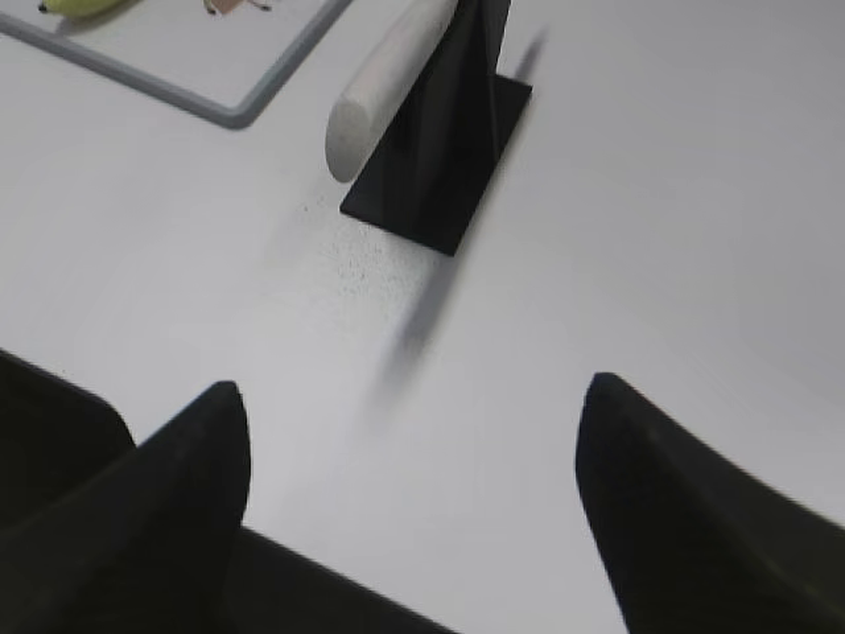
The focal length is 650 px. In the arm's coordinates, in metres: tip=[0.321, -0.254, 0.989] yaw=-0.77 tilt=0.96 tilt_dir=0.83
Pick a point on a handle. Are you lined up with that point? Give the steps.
Handle: pixel (384, 93)
Spot straight below the gripper: (432, 579)
Offset right in the image ≈ -0.013 m
Offset up in the image ≈ 0.159 m
Image right, in the arm's axes = (cos(yaw), sin(yaw)) = (cos(-0.77), sin(-0.77)) = (0.718, -0.696)
Image up, in the arm's axes = (-sin(yaw), cos(yaw)) = (0.696, 0.718)
Move = offset right × image right + offset up × image up = -0.013 × (0.718, -0.696) + 0.159 × (0.696, 0.718) = (0.101, 0.123) m
New position = tip + move = (0.321, -0.254) + (0.101, 0.123) = (0.422, -0.131) m
Length of the move = √(0.101² + 0.123²) = 0.159 m
Lined up (within 0.02 m)? 0.159 ≥ 0.02, so no
